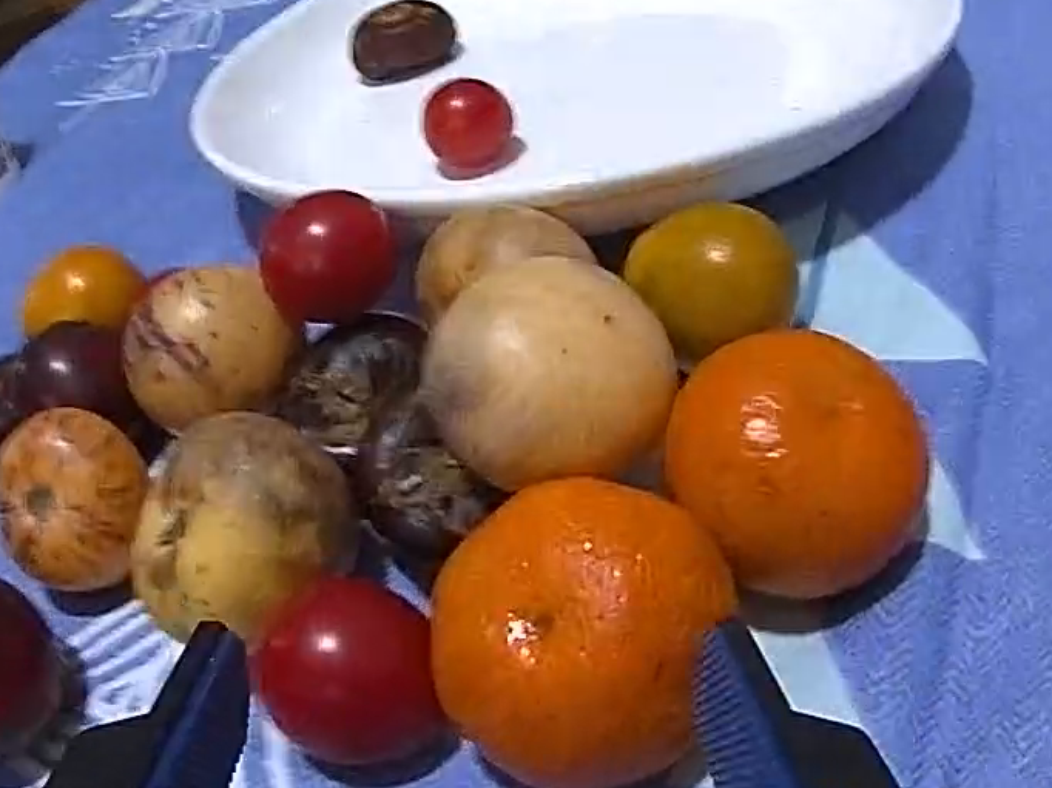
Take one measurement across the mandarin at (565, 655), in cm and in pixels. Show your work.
Real size ≈ 4.6 cm
Edges: (525, 786), (619, 484)
Size in pixels = sqrt((619 - 525)^2 + (786 - 484)^2) = 316 px
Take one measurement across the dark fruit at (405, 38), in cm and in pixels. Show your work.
Real size ≈ 4.2 cm
Edges: (349, 58), (454, 22)
Size in pixels = sqrt((454 - 349)^2 + (58 - 22)^2) = 111 px
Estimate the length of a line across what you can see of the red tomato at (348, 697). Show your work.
Real size ≈ 3.2 cm
Edges: (328, 579), (361, 772)
Size in pixels = sqrt((361 - 328)^2 + (772 - 579)^2) = 196 px
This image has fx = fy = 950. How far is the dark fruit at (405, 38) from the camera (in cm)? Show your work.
Depth = focal length * real size / size in pixels = 950 * 4.2 / 111 = 35.9 cm
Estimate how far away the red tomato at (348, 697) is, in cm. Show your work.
Depth = focal length * real size / size in pixels = 950 * 3.2 / 196 = 15.5 cm
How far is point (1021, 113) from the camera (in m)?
0.248
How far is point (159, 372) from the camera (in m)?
0.204
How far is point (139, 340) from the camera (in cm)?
20.6
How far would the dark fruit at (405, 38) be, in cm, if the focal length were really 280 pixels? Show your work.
Depth = focal length * real size / size in pixels = 280 * 4.2 / 111 = 10.6 cm
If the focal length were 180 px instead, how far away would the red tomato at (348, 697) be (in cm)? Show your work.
Depth = focal length * real size / size in pixels = 180 * 3.2 / 196 = 2.9 cm
